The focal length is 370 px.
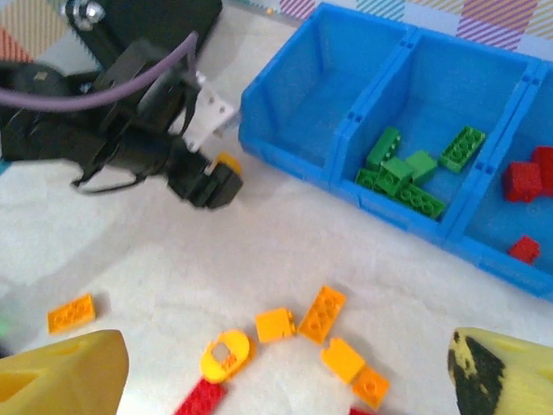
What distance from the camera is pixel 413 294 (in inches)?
17.32

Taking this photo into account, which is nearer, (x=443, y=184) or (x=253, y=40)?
(x=443, y=184)

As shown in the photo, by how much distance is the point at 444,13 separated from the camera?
540 millimetres

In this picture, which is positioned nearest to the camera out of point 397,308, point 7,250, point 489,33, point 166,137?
point 166,137

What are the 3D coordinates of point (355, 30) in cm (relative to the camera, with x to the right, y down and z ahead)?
(12.1, -27.0, 55.5)

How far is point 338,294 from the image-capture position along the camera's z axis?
0.436 m

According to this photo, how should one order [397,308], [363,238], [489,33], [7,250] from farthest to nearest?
1. [7,250]
2. [489,33]
3. [363,238]
4. [397,308]

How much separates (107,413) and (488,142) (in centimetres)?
42.1

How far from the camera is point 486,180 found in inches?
14.61

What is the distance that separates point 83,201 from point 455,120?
594mm

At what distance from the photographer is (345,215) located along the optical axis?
0.503 metres

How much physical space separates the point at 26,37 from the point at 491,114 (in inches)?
30.53

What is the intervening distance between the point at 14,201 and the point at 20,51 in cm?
27.0

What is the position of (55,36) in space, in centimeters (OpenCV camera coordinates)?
(-41.6, -32.1, 69.0)

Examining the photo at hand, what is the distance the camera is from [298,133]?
57.7 centimetres

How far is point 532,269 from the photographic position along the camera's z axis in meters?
0.374

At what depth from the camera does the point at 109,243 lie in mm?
553

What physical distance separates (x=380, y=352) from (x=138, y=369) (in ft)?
0.983

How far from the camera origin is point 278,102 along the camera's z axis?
0.554 metres

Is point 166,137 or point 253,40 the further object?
point 253,40

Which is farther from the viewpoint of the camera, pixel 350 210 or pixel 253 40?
pixel 253 40

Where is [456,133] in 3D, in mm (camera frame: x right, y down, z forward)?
(259, -106, 522)

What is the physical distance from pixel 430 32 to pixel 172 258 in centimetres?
46.7
